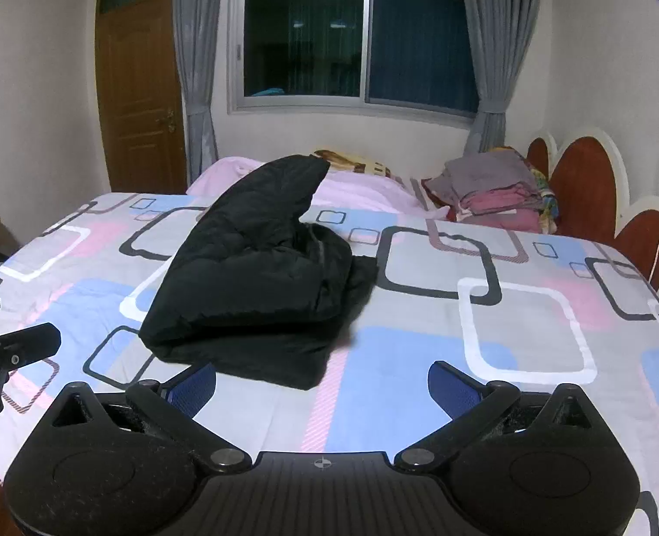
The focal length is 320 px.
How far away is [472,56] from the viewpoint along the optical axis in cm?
150.8

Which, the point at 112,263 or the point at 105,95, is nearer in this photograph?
the point at 112,263

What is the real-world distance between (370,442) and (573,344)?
29.9 cm

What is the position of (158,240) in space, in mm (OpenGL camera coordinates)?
(-293, 50, -496)

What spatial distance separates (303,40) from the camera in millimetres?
1616

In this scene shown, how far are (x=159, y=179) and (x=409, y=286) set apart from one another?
216.4 cm

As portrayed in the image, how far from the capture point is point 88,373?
253 millimetres

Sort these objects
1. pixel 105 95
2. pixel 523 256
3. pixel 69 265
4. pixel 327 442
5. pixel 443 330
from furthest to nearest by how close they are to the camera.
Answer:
pixel 105 95 → pixel 523 256 → pixel 69 265 → pixel 443 330 → pixel 327 442

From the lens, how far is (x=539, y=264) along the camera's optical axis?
476 millimetres

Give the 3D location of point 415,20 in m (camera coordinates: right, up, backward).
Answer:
(0.523, 1.497, -1.471)

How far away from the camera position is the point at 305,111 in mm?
1805

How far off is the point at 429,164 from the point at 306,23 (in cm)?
118.4

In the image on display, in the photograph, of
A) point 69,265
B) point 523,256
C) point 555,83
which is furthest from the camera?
point 555,83

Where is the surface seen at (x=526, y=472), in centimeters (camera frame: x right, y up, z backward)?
(4.0, -4.0, -4.6)

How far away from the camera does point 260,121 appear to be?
1.84 meters

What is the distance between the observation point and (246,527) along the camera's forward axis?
0.130 feet

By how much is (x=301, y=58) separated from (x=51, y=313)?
6.343 feet

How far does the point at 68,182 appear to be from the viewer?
1757 mm

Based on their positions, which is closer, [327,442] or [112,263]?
[327,442]

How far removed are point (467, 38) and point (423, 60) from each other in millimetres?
345

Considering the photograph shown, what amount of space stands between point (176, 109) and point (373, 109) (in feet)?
4.16

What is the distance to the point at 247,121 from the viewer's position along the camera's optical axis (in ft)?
6.05

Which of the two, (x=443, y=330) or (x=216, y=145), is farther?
(x=216, y=145)
